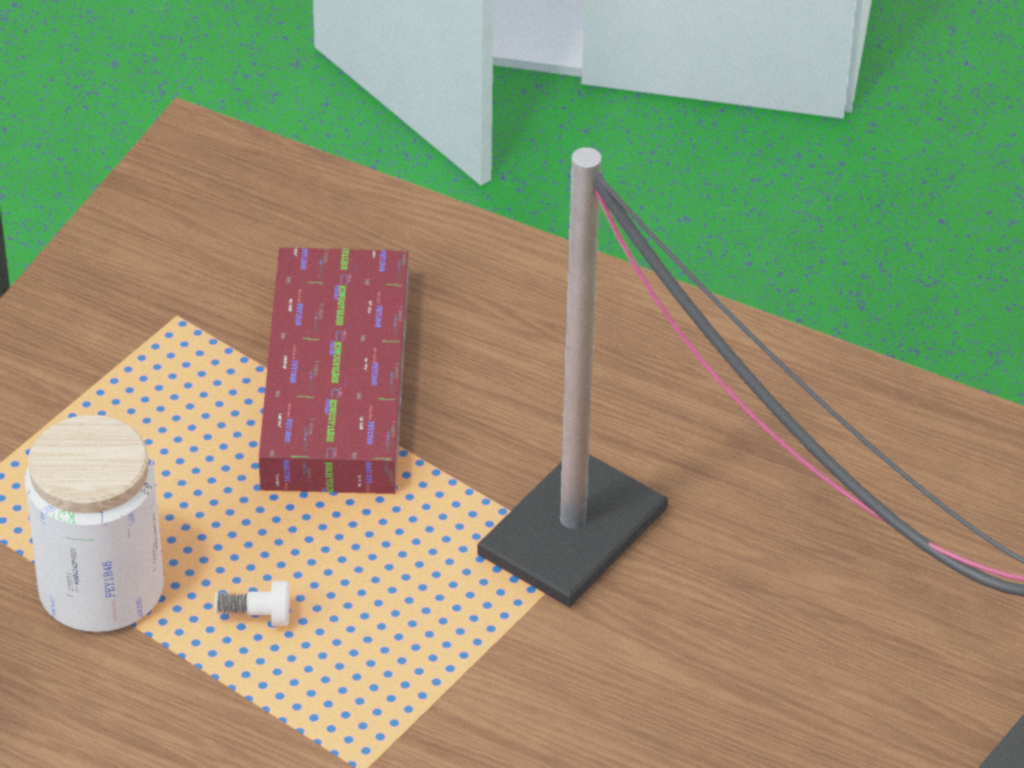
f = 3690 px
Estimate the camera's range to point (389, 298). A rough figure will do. Roughly 269 cm.
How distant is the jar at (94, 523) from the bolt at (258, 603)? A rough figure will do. Roughly 14 cm.
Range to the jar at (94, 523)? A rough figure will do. Roughly 243 cm.
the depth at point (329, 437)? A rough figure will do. Roughly 259 cm.
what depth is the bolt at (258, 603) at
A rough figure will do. Roughly 251 cm.
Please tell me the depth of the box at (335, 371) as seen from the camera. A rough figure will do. Roughly 264 cm.
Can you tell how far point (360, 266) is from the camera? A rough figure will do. Roughly 271 cm.
